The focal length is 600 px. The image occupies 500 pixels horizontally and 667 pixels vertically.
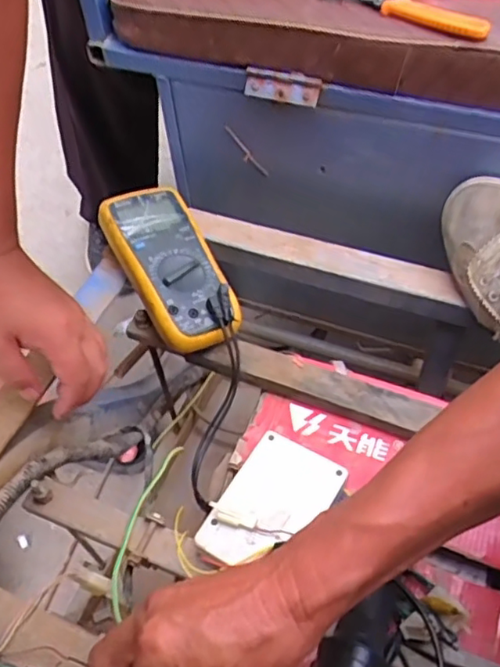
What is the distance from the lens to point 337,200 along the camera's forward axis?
653 millimetres

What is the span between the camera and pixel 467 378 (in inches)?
30.28

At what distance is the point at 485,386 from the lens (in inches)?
13.05

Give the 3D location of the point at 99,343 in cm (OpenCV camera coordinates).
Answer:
(-12.6, 0.8, 50.5)

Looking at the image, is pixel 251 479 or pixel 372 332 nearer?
pixel 251 479

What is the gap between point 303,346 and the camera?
2.598 ft

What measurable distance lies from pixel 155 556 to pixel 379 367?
39.0 cm

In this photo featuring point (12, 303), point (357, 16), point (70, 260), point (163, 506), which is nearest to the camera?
point (12, 303)

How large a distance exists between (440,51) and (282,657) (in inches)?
17.96

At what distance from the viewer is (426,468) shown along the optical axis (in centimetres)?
32.3

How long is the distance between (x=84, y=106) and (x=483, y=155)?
650 millimetres

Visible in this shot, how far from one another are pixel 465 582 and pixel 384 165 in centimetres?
38.2

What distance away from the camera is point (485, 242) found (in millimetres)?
527

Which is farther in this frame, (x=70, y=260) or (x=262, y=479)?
(x=70, y=260)

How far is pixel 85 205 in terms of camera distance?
110.6cm

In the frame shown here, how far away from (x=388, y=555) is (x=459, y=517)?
44 millimetres

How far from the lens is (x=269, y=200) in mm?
687

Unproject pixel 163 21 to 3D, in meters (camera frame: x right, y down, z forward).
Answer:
(-0.080, -0.291, 0.565)

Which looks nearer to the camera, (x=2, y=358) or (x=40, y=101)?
(x=2, y=358)

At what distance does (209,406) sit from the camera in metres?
0.760

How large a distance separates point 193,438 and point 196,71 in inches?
16.84

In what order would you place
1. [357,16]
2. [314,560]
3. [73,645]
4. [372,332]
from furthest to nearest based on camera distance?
[372,332] → [357,16] → [73,645] → [314,560]

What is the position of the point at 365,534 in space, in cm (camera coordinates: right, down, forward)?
(6.2, 10.7, 31.8)
